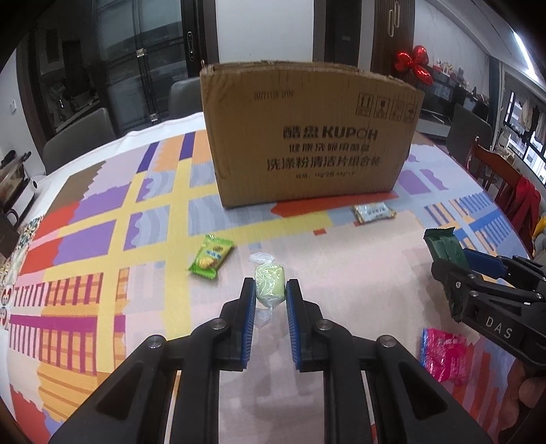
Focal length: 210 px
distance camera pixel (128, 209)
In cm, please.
25.0 centimetres
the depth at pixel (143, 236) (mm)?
218 millimetres
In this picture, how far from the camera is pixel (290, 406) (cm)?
11.3 centimetres
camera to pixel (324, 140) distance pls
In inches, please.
7.4 inches
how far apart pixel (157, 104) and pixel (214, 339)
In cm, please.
158.9 centimetres
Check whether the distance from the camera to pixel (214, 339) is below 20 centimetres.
Yes
